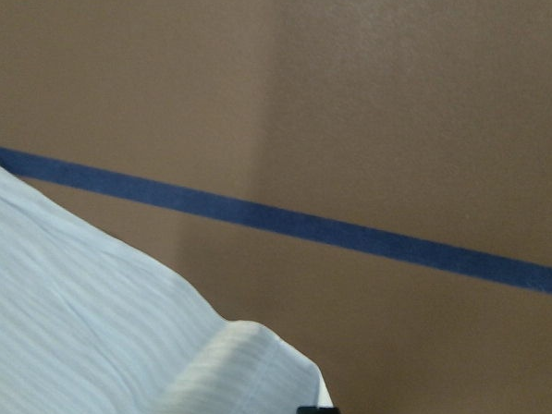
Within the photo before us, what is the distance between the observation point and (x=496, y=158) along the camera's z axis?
6.45 inches

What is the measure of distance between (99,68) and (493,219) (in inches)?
6.69

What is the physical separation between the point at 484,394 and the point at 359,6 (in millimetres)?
161

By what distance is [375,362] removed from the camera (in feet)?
0.562

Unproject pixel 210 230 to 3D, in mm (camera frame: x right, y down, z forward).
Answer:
(-27, 10, 176)

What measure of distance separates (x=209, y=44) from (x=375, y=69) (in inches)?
2.66

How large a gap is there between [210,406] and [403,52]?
0.156 meters

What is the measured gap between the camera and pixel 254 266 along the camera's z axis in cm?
17.5

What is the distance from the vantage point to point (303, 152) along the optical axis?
6.72 inches

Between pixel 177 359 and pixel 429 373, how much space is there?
3.98 inches

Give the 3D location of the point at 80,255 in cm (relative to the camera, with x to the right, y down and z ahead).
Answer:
(-8.1, 2.0, 17.9)

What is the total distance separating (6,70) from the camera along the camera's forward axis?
7.15 inches

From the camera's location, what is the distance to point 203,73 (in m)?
0.174

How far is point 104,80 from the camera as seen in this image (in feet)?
0.583

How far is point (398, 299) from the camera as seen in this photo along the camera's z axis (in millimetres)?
170

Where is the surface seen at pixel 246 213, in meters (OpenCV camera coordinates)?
(-0.012, 0.002, 0.174)

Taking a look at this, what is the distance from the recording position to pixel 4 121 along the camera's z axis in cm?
18.3

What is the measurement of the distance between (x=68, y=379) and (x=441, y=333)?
6.04 inches
